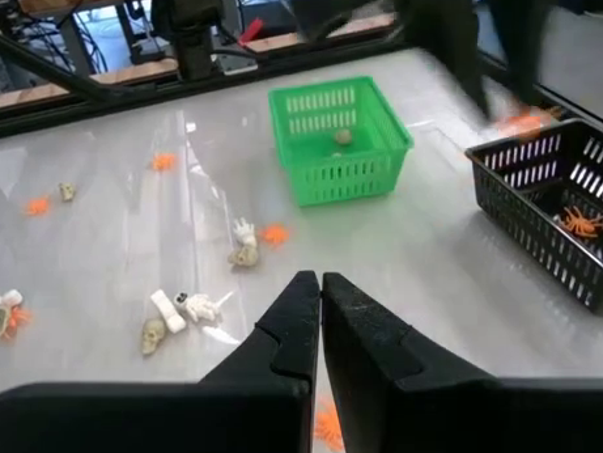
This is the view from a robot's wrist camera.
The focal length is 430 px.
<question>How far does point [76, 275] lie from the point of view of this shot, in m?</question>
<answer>0.356 m.</answer>
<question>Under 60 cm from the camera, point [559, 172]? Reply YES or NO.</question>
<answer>YES.</answer>
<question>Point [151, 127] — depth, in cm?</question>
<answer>55.2 cm.</answer>
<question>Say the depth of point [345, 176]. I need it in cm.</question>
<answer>36.4 cm.</answer>
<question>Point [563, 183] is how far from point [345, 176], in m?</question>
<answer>0.189 m.</answer>
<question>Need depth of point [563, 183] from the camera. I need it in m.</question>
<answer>0.373 m.</answer>
